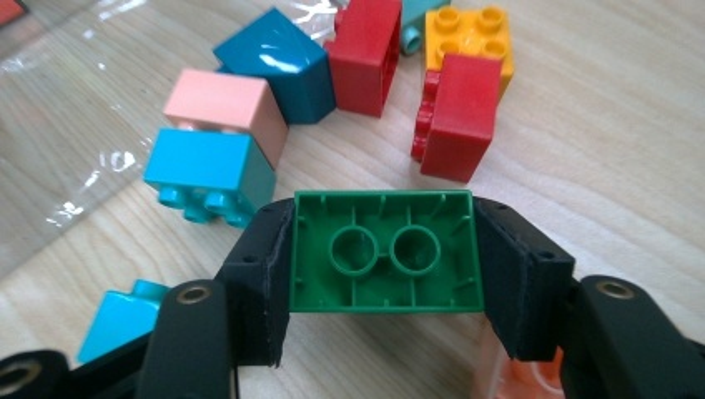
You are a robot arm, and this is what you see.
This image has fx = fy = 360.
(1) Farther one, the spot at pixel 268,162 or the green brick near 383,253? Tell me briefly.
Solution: The spot at pixel 268,162, I'd say.
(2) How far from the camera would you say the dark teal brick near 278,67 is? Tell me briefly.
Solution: Estimated at 12.3 centimeters.
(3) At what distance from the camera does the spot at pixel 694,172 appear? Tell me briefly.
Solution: Roughly 13.2 centimeters from the viewpoint.
